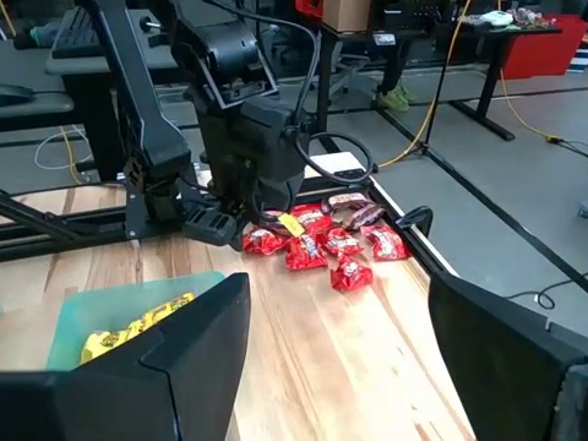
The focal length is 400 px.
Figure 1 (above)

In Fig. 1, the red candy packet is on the right.
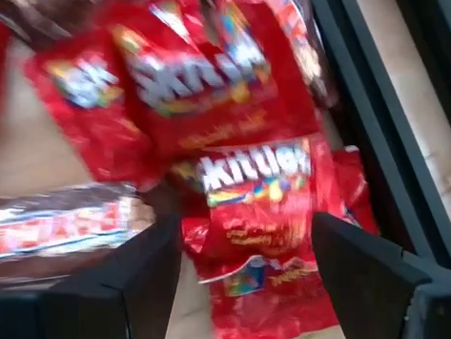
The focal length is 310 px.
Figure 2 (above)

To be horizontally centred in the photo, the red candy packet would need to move right.
